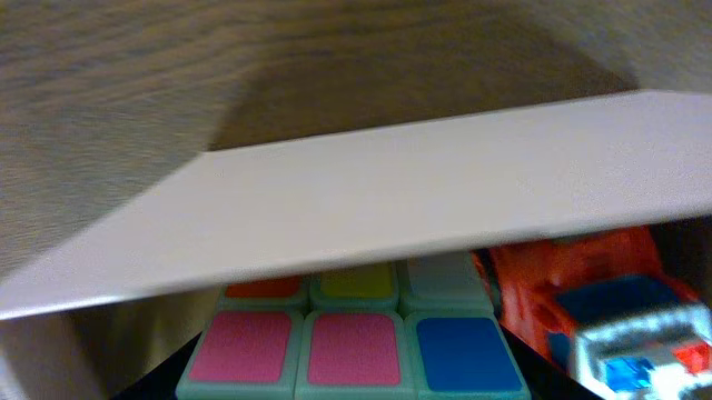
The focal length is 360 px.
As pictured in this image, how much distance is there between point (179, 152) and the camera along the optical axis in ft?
0.494

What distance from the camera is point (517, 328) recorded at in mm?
126

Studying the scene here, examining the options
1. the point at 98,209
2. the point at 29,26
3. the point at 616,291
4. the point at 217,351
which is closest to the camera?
the point at 217,351

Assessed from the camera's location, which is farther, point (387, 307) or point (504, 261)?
point (504, 261)

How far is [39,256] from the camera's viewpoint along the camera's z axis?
0.536ft

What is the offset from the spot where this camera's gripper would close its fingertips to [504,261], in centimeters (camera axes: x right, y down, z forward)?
(5.1, -1.3, 2.8)

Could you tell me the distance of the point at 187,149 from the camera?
0.150m

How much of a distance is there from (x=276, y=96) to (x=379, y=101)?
42 millimetres

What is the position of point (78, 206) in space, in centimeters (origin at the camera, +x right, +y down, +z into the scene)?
(-12.2, 0.2, 15.7)

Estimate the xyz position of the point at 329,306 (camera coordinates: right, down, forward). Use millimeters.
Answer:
(-6, 22, 77)

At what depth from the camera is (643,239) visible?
11.7cm

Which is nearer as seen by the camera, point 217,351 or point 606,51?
point 217,351

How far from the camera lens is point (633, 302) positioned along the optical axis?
0.106 m

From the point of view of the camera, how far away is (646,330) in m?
0.102

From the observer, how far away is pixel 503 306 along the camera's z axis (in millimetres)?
127

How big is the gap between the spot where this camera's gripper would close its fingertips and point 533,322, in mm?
64

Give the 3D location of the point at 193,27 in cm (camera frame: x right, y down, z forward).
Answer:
(-6.2, -6.6, 13.5)

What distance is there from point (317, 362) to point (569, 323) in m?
0.080

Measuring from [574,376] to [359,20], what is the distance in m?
0.140

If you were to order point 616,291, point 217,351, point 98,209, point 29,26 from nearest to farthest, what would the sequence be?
point 217,351
point 616,291
point 29,26
point 98,209

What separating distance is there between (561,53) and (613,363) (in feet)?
0.373

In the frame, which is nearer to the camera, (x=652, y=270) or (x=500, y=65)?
(x=652, y=270)

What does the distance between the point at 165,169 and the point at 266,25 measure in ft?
0.240

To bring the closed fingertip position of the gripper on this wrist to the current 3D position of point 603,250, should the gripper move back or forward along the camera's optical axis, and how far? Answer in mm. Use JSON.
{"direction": "forward", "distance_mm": 22}

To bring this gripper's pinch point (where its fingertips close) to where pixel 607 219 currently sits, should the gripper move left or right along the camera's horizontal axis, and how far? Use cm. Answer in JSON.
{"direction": "right", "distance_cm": 4.4}

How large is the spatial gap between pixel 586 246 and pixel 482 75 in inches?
2.96

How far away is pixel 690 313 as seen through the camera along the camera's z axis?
101mm
